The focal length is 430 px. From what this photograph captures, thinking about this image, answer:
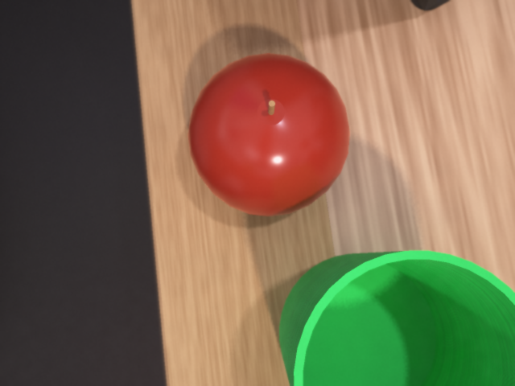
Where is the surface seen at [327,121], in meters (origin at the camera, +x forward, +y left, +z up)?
(0.188, -0.031, 0.031)

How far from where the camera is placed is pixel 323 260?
24.5 centimetres

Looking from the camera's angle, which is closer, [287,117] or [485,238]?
[287,117]

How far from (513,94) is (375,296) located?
0.148 metres

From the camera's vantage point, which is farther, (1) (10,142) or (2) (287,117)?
(1) (10,142)

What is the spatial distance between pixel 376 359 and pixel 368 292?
35 millimetres

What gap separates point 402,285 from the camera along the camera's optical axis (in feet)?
0.786

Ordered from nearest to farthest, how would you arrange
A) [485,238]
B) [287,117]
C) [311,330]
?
[311,330], [287,117], [485,238]

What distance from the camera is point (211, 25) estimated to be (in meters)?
0.267

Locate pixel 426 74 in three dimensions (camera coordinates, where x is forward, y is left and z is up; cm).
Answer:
(26.2, -10.2, 7.2)

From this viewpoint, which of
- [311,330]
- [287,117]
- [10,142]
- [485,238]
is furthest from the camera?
[10,142]

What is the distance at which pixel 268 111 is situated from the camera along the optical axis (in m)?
0.180

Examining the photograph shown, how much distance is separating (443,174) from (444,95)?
1.90 inches

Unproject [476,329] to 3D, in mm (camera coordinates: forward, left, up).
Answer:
(189, -96, -60)

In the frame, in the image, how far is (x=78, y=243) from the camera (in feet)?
3.028

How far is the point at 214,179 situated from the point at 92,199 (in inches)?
32.03

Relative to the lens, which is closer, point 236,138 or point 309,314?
point 309,314

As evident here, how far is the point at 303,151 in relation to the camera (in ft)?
0.604

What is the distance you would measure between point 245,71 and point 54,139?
888 mm

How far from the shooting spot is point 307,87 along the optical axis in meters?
0.188

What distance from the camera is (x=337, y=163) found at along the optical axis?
0.650 feet

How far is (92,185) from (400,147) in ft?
2.678

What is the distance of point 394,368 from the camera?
23.3 centimetres
